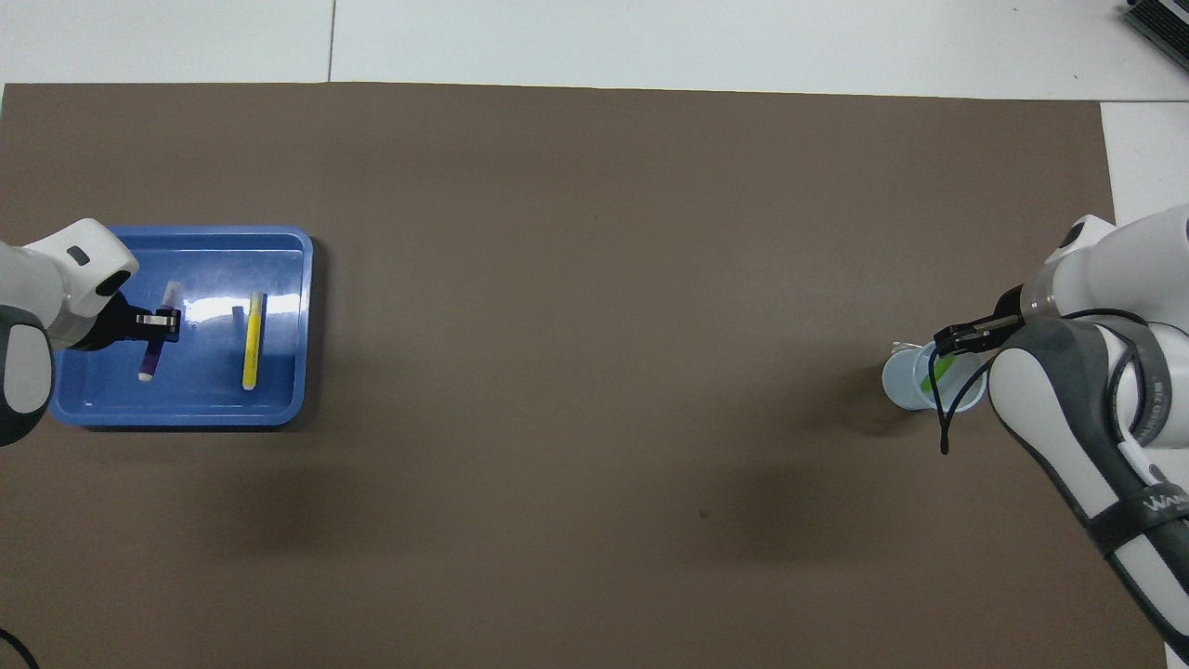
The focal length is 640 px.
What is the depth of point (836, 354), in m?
0.885
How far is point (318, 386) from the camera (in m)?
0.857
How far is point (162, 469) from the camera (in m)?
0.846
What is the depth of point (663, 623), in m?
0.824
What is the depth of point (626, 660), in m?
0.822
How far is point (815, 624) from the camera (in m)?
0.826
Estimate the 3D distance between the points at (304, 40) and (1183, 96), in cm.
129.8
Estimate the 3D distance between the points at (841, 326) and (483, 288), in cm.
50.3
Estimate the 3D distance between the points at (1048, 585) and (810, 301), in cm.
48.2
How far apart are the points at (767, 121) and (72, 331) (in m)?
0.872
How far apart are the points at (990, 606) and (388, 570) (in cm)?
78.9
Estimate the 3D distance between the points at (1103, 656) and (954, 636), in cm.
19.4
